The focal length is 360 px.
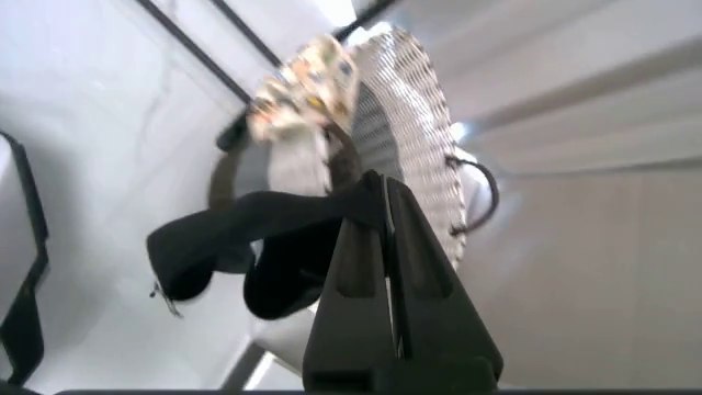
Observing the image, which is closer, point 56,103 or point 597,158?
point 56,103

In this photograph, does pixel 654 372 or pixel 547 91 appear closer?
pixel 654 372

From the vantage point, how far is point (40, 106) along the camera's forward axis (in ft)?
2.121

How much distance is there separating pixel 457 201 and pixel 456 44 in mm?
613

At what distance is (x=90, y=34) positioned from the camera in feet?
2.305

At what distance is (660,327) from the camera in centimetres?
86.1

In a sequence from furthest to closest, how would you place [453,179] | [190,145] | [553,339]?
[553,339]
[190,145]
[453,179]

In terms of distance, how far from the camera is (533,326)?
1031mm

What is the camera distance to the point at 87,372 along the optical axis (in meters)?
0.662

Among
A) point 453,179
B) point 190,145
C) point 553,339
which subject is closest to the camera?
point 453,179

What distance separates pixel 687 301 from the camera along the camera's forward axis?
2.829 ft

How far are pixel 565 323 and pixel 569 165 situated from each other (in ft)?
1.851

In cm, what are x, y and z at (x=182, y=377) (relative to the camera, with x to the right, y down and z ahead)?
(-36.0, 39.6, 75.8)

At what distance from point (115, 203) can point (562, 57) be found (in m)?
1.143

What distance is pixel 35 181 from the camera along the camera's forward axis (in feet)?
2.068

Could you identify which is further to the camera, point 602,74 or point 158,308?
point 602,74

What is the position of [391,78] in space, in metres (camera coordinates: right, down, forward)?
(0.083, -0.228, 0.688)

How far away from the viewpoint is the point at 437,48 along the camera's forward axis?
42.74 inches

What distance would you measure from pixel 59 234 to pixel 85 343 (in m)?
0.214

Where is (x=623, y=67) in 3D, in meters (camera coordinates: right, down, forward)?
(0.721, -0.335, 0.914)

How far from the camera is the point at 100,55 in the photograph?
2.329 ft

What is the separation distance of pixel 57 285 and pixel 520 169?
4.701 ft

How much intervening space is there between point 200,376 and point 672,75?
53.51 inches
